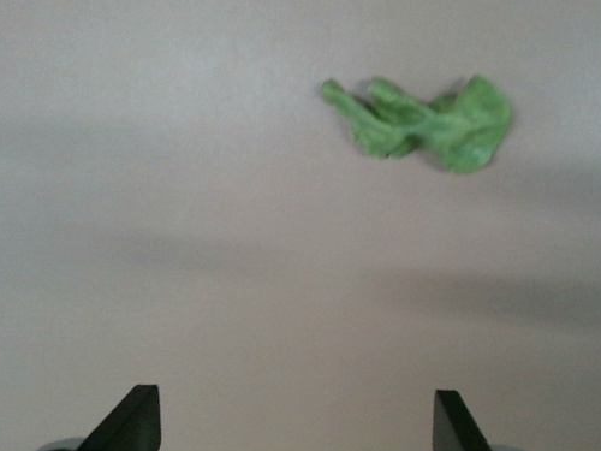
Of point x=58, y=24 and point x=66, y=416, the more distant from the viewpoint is point x=66, y=416.
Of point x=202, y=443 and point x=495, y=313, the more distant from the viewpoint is point x=202, y=443.
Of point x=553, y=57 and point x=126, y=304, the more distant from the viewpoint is point x=126, y=304.
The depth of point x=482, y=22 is 33 cm.
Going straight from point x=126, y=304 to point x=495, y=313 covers 32 cm.
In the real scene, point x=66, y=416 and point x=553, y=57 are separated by 54 cm, point to point.
